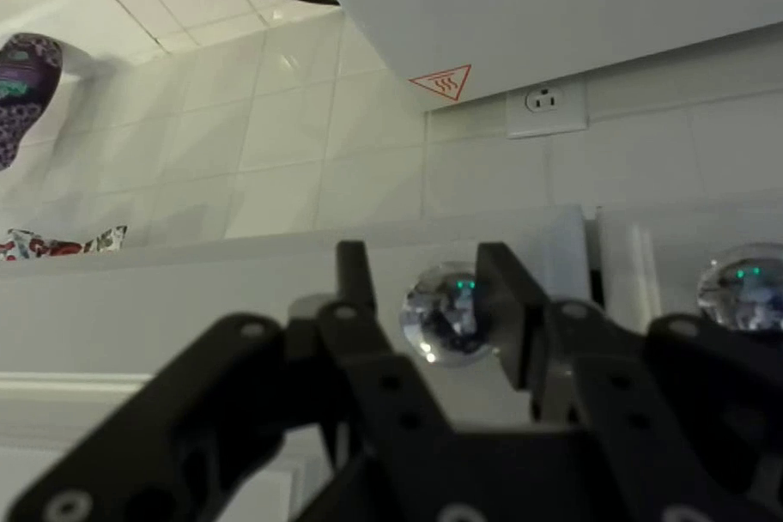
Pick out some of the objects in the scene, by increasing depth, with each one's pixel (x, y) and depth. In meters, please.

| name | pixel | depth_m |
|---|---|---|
| shiny metal cabinet knob | [438, 318] | 0.191 |
| white electrical outlet | [559, 106] | 0.591 |

